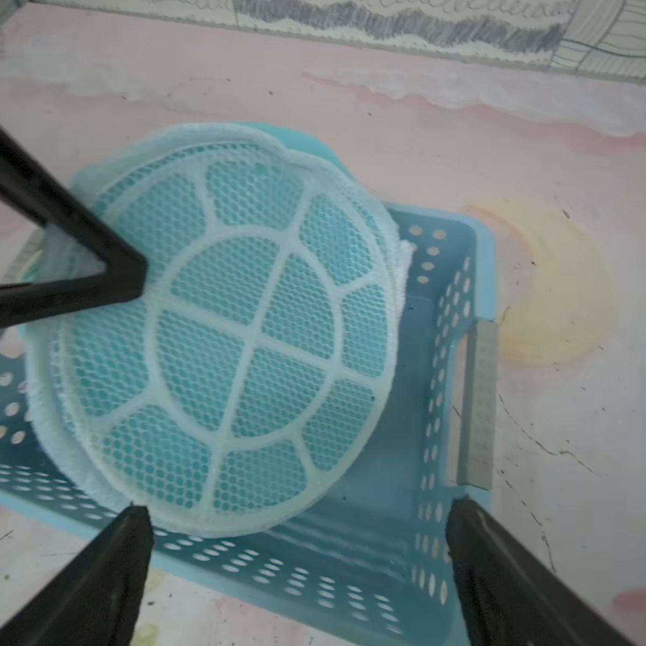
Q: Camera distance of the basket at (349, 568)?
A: 21.8 centimeters.
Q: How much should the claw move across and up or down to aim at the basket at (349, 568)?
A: 3.1 centimeters right; 13.7 centimeters down.
